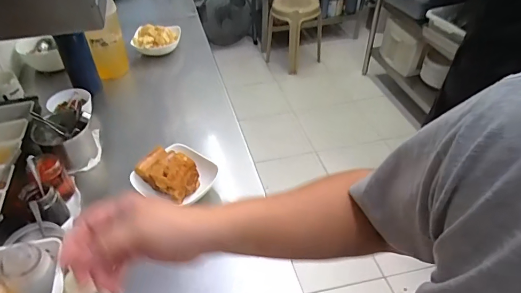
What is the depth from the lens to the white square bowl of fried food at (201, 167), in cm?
74.4
